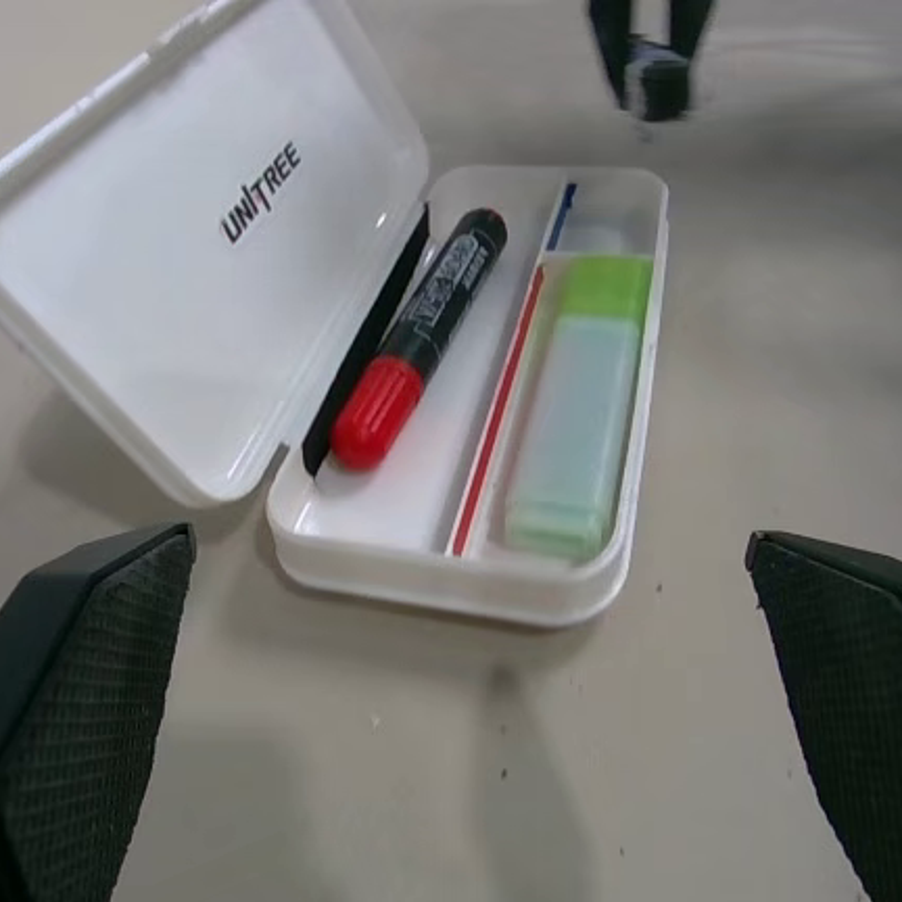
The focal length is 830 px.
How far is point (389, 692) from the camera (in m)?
0.183
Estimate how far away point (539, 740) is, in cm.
17.1
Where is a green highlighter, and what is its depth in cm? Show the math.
Pixel: (571, 458)
Edges: (533, 397), (630, 413)
Size in the image = sqrt((630 - 533)^2 + (413 - 397)^2) = 98 px
Real size: about 2.6 cm
Distance = focal length * real size / size in the image = 830 * 2.6 / 98 = 22.0 cm
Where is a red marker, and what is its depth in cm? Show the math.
Pixel: (389, 391)
Edges: (395, 324), (441, 352)
Size in the image = sqrt((441 - 395)^2 + (352 - 324)^2) = 54 px
Real size: about 1.6 cm
Distance = focal length * real size / size in the image = 830 * 1.6 / 54 = 24.6 cm
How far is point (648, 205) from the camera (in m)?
0.300
